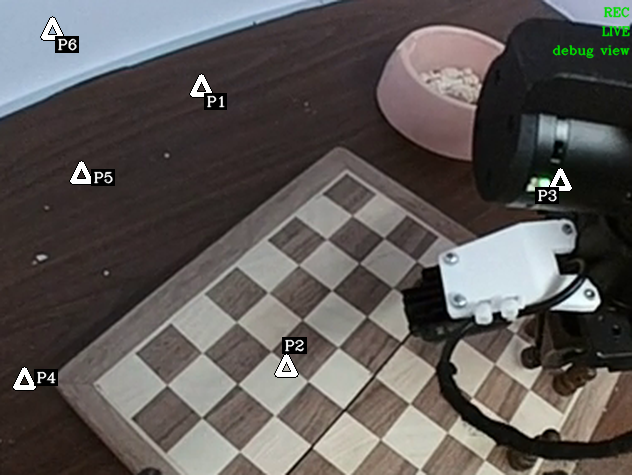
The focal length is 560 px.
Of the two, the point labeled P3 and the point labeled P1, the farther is the point labeled P1.
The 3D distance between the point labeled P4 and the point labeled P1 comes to 32 centimeters.
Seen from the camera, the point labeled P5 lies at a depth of 45 centimeters.
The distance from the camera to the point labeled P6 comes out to 48 centimeters.
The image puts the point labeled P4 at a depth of 34 centimeters.
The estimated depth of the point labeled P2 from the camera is 35 centimeters.
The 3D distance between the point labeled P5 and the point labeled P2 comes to 25 centimeters.
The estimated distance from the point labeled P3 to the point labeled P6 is 49 centimeters.
